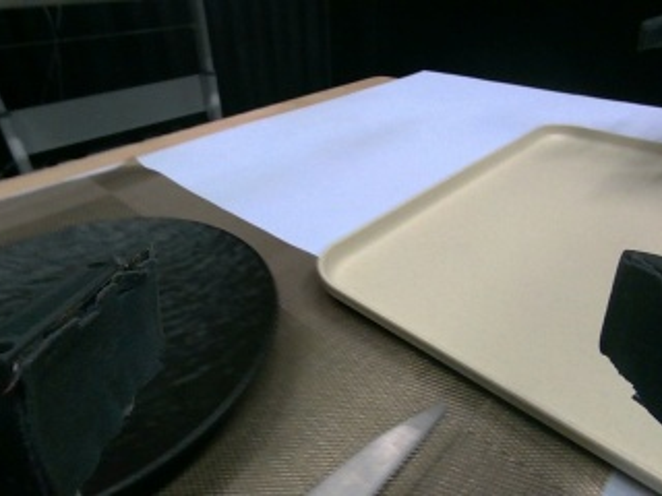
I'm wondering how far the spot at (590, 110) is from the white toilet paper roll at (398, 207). can't see any white toilet paper roll
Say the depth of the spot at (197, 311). 0.244 meters
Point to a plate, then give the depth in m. (212, 300), 0.247 meters
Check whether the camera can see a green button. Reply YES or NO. NO
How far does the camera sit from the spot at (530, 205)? 0.351 meters
